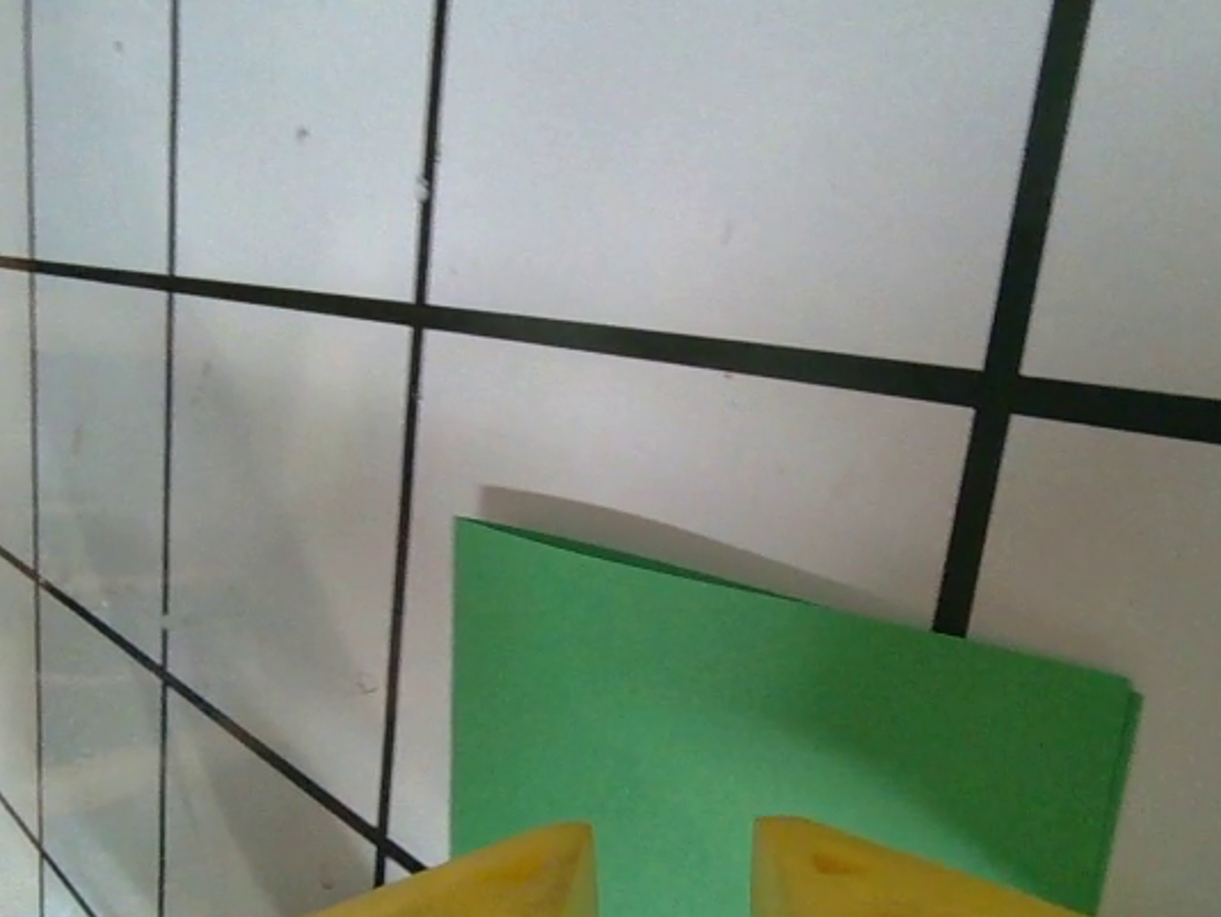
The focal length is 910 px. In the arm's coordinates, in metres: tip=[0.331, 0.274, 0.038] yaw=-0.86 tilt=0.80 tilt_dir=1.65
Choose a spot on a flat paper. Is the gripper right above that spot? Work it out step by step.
Flat paper: at (789, 732)
Where the gripper would land: (799, 803)
Gap right in the image ≈ -0.001 m
Gap up in the image ≈ 0.009 m
Image right, in the arm's axes = (cos(yaw), sin(yaw)) = (cos(-0.86), sin(-0.86)) = (0.652, -0.758)
Image up, in the arm's axes = (-sin(yaw), cos(yaw)) = (0.758, 0.652)
Move = gap right × image right + gap up × image up = -0.001 × (0.652, -0.758) + 0.009 × (0.758, 0.652) = (0.006, 0.007) m
Goal = tip + move = (0.331, 0.274) + (0.006, 0.007) = (0.337, 0.281) m
Length of the move = √(0.006² + 0.007²) = 0.009 m
Lined up (within 0.02 m)? 0.009 < 0.02, so yes
